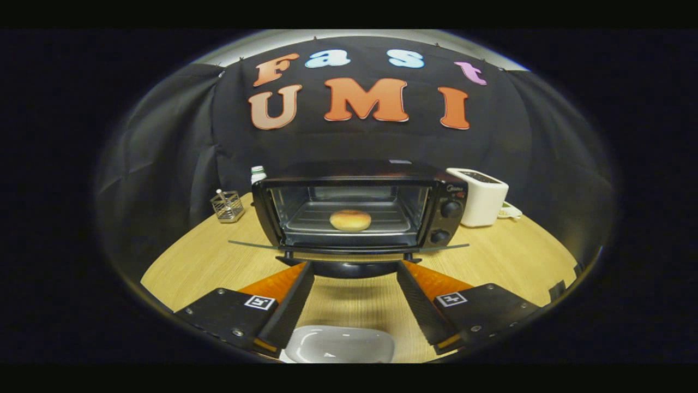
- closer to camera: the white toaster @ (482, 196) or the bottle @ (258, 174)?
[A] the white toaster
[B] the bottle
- [A]
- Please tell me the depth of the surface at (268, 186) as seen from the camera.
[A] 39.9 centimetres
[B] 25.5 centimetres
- [B]
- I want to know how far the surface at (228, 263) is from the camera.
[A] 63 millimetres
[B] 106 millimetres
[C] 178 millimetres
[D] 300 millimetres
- [D]
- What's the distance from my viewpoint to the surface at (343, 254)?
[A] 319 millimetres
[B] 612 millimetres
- [A]
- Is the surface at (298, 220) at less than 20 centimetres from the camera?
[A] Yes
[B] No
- [B]
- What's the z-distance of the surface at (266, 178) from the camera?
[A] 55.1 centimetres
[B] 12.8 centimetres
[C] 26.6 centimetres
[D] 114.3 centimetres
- [C]
